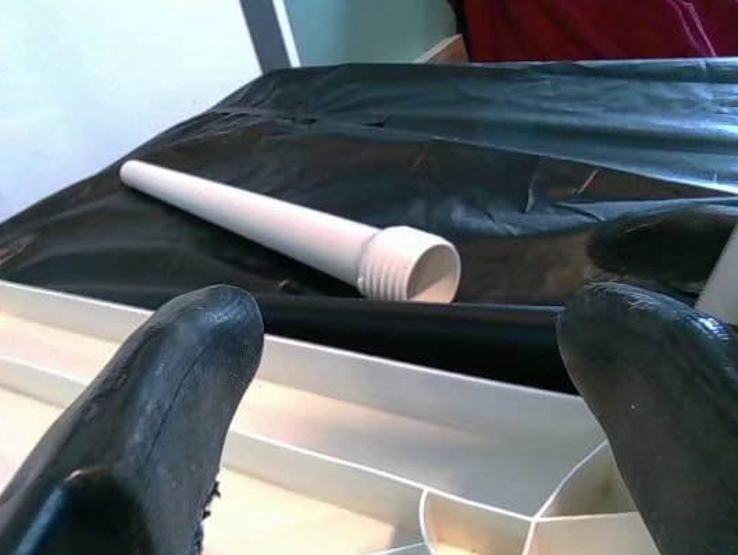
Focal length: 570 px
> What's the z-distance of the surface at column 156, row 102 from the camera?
830mm
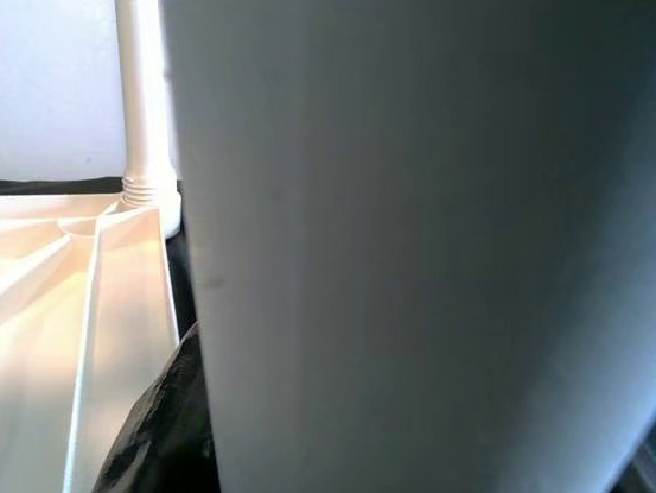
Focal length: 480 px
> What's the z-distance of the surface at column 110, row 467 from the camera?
58mm
